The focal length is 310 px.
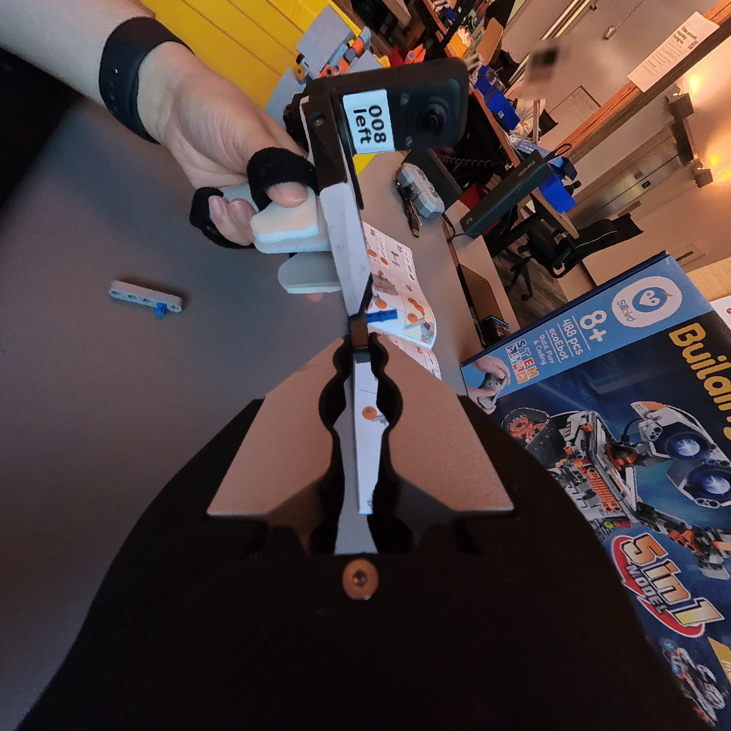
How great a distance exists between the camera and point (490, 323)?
0.52 metres

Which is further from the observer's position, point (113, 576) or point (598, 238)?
point (598, 238)

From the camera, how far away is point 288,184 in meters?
0.16

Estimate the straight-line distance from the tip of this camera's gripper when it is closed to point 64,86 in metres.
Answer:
0.30

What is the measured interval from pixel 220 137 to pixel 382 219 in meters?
0.32

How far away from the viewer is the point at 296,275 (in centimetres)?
19.5

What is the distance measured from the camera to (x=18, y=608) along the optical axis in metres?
0.12

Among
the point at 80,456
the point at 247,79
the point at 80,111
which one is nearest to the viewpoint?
the point at 80,456

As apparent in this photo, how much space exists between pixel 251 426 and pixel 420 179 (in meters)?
0.59

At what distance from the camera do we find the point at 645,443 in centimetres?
24.5

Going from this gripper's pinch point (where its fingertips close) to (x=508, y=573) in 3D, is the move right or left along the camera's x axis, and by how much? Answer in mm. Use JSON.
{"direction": "right", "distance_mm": 25}

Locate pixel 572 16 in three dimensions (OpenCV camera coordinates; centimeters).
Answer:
(332.4, -561.1, 492.6)

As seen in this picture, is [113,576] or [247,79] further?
[247,79]

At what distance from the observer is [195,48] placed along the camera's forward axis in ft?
1.09

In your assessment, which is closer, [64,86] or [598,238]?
[64,86]

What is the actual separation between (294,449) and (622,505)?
0.975 feet

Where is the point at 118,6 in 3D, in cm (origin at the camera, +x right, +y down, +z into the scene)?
(-14.7, -21.3, 18.2)

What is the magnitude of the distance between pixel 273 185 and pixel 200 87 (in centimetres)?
8.4

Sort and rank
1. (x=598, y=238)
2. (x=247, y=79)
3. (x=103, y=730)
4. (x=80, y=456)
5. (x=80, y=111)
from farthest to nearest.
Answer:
(x=598, y=238) > (x=247, y=79) > (x=80, y=111) > (x=80, y=456) > (x=103, y=730)

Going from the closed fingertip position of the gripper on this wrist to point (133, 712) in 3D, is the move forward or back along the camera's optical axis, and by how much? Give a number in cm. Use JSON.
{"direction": "back", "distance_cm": 11.5}

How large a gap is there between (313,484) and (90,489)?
0.15 metres

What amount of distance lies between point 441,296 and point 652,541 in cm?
35.3

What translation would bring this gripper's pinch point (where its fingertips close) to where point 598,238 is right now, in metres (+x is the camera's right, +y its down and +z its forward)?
(1.922, -1.037, 2.377)

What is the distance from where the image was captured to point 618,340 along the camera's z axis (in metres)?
0.28

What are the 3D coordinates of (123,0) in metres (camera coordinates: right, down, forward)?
(-0.146, -0.220, 0.185)

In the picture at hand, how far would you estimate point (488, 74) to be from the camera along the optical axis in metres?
2.46

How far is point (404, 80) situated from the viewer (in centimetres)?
19.0
